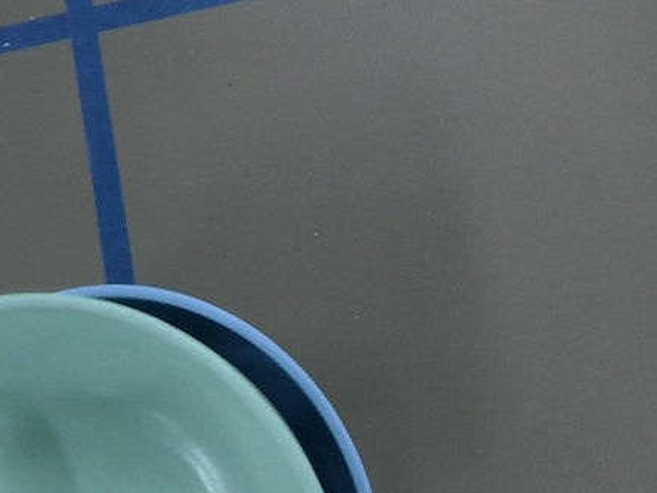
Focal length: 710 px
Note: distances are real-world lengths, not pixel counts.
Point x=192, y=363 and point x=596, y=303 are 136 millimeters apart.
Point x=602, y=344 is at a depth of 236 millimeters.
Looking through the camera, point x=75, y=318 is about 171 millimeters away.
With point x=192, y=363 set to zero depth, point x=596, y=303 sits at 62 millimeters.
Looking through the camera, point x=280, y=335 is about 239 millimeters away.
